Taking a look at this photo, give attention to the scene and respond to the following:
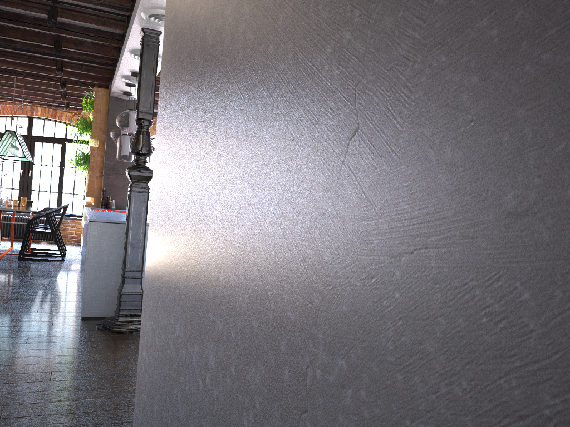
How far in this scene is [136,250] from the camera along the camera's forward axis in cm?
396

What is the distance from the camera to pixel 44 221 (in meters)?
9.46

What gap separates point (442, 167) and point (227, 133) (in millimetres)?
733

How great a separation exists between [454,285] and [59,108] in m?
10.4

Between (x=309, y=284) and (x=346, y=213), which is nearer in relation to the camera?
(x=346, y=213)

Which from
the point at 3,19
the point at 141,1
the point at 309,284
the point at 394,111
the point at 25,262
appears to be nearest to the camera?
the point at 394,111

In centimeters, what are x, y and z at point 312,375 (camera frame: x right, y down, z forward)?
(4, 21, 64)

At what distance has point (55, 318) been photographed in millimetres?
4086

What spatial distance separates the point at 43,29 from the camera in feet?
15.9

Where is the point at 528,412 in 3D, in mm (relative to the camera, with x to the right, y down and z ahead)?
(167, 135, 339)

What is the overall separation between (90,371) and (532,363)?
120 inches

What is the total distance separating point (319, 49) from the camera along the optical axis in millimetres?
690

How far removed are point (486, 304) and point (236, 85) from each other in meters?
0.81

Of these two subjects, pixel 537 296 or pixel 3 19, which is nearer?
pixel 537 296

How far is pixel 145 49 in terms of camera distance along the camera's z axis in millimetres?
3910

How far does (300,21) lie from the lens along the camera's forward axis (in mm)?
758

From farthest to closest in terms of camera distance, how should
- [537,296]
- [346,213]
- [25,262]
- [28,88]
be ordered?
[28,88] → [25,262] → [346,213] → [537,296]

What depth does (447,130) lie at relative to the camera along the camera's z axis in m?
0.43

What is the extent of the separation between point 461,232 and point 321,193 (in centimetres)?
27

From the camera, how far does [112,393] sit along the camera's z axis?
2658 millimetres

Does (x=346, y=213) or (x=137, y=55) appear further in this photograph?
(x=137, y=55)

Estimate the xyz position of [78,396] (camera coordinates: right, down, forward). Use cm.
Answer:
(-108, 94, 259)

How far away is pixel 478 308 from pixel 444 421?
0.34ft
